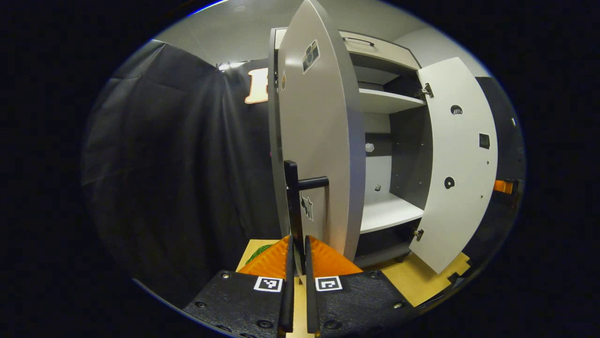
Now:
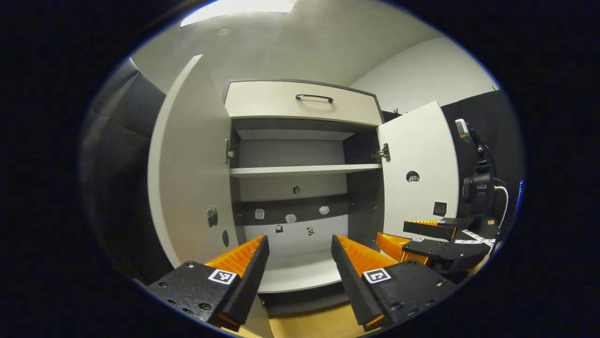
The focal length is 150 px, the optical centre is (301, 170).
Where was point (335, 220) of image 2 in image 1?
[379, 160]
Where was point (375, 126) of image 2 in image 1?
[414, 70]
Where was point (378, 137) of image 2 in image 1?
[418, 79]
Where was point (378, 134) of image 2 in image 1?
[418, 77]
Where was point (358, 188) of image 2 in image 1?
[401, 127]
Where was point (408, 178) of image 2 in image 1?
[453, 111]
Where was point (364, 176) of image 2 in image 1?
[407, 116]
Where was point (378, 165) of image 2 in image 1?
[423, 101]
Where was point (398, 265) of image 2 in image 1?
on the gripper
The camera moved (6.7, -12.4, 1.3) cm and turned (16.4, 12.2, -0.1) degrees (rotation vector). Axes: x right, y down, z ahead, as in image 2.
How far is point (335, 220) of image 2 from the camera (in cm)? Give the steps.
In image 1: (379, 160)
Lens distortion: too large to triangulate
Depth ≈ 64.3 cm
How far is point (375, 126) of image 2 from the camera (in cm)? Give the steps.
In image 1: (414, 70)
Lens distortion: too large to triangulate
Depth ≈ 46.1 cm
